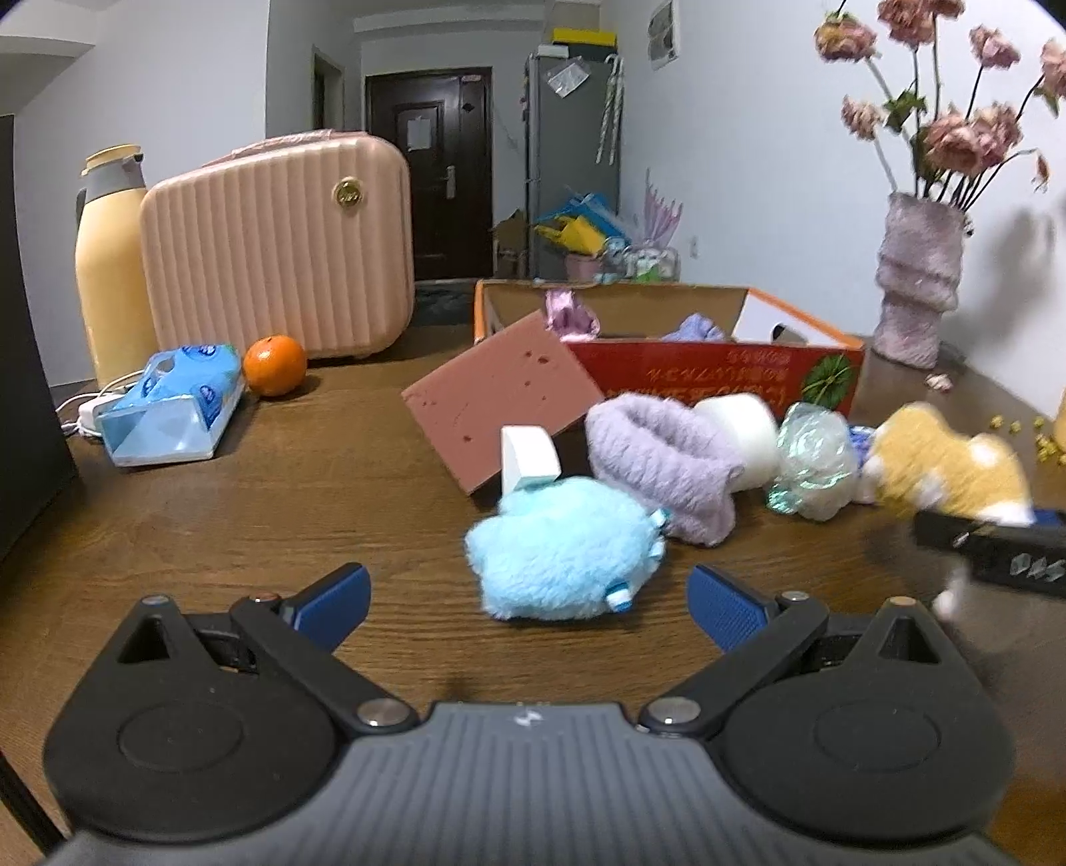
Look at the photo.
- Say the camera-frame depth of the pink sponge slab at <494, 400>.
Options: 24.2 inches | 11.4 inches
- 11.4 inches
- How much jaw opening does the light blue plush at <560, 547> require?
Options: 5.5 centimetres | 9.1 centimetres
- 9.1 centimetres
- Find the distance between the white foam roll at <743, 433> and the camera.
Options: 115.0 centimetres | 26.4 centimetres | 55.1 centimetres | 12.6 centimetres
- 26.4 centimetres
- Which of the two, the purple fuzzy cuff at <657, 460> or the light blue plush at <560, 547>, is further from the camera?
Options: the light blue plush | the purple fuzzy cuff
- the purple fuzzy cuff
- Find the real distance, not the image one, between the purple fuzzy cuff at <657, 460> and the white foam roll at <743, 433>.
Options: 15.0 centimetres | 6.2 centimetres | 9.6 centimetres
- 6.2 centimetres
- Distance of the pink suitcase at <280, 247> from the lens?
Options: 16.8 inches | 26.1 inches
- 16.8 inches
